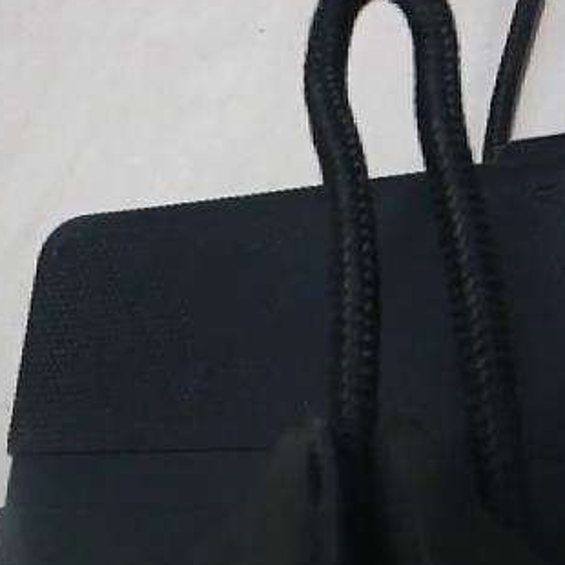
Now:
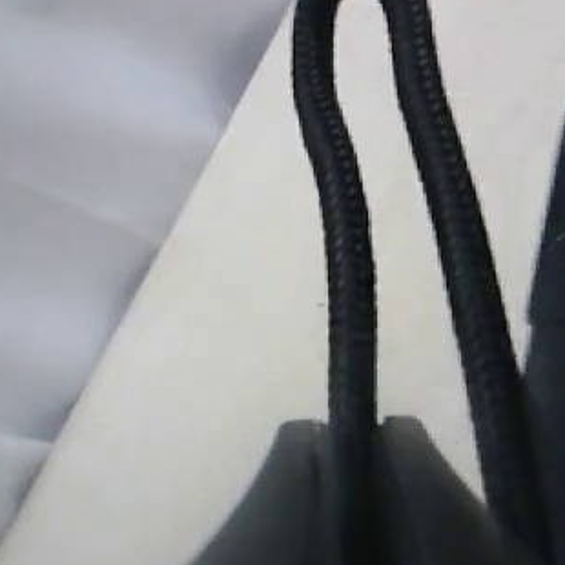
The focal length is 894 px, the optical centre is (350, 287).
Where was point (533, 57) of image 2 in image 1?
[54, 184]
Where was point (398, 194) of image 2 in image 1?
out of view
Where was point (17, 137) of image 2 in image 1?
out of view
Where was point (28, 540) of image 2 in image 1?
out of view
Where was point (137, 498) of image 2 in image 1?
out of view
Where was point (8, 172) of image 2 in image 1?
out of view
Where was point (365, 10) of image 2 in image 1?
out of view
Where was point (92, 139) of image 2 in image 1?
out of view
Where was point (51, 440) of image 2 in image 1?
out of view
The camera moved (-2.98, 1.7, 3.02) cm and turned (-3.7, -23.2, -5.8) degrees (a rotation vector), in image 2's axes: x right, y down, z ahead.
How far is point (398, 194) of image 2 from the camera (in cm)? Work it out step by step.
Match in image 1: out of view, so can't triangulate
Depth ≈ 35.2 cm
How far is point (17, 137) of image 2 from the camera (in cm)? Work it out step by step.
Match in image 1: out of view, so can't triangulate
Depth ≈ 41.3 cm
